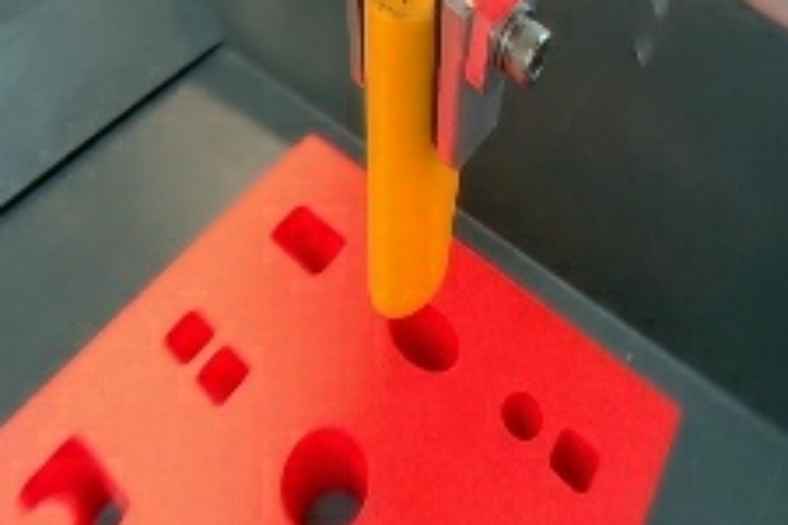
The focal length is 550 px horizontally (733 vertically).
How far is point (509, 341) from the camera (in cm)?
26.1
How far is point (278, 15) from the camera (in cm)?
42.2
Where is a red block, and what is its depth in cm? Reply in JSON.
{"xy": [250, 456], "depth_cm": 22.9}
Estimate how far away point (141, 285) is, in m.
0.335
